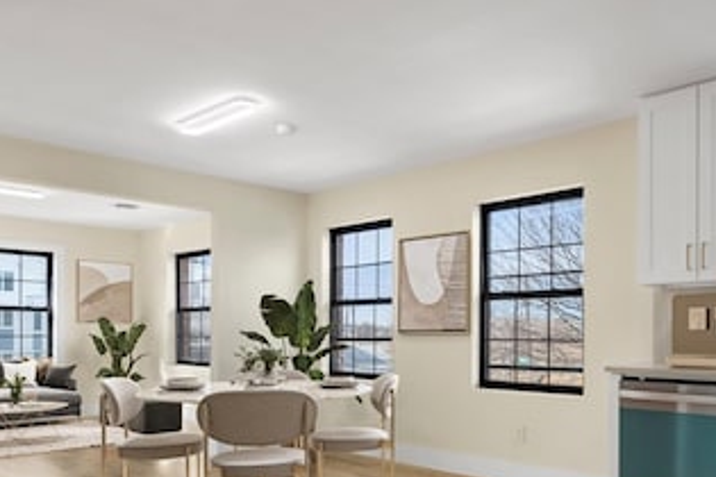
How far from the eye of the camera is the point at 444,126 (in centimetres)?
467

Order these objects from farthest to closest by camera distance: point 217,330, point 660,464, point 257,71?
1. point 217,330
2. point 257,71
3. point 660,464

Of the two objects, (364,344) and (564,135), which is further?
(364,344)

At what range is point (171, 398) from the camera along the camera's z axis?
3869mm

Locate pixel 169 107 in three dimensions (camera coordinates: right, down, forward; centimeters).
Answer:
(-113, -78, 456)

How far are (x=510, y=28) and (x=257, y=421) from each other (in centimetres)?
224

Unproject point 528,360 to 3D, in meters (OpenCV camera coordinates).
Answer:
(1.31, 0.93, 4.86)

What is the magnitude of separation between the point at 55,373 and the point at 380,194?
527cm

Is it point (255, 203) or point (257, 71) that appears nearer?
point (257, 71)

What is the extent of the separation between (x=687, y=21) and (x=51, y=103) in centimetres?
370

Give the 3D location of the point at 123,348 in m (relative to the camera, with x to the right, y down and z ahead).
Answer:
(-3.01, 1.51, 9.24)

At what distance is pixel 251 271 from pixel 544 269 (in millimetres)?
2908

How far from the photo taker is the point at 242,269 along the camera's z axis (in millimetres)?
6459

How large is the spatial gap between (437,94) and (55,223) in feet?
23.9

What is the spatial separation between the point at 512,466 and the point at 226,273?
10.4 feet

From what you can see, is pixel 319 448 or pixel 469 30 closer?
pixel 469 30

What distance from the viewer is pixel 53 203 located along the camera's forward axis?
8368 mm

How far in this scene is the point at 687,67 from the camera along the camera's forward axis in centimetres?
342

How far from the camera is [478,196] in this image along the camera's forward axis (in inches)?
209

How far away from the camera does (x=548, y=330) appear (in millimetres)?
4739

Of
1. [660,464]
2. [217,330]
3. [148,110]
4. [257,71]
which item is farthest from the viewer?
[217,330]

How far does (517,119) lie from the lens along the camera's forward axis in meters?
4.45

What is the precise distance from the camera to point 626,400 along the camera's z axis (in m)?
3.36
